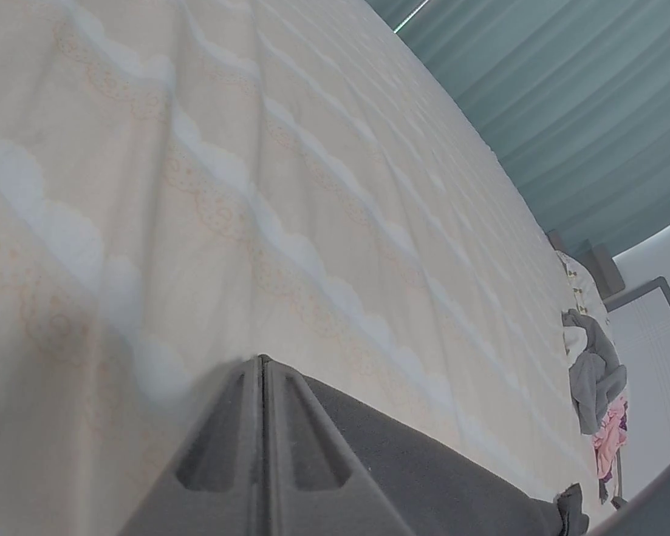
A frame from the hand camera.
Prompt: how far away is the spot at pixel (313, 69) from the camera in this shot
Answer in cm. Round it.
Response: Approx. 25 cm

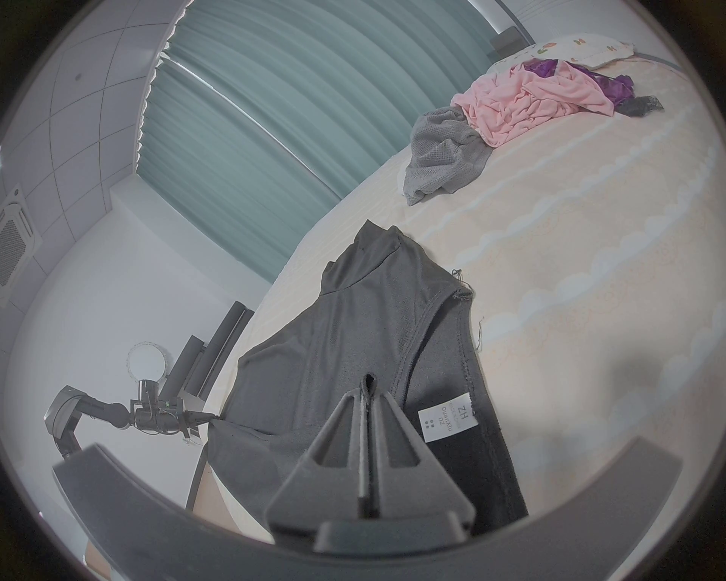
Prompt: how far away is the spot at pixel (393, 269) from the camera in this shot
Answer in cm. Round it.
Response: Approx. 22 cm

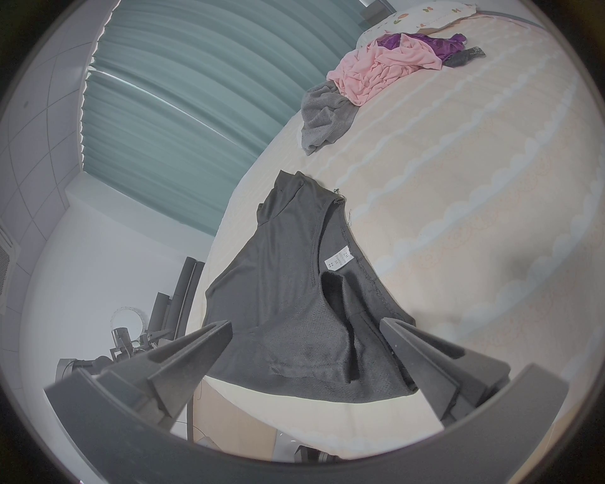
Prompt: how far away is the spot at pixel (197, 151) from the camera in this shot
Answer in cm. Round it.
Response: Approx. 146 cm

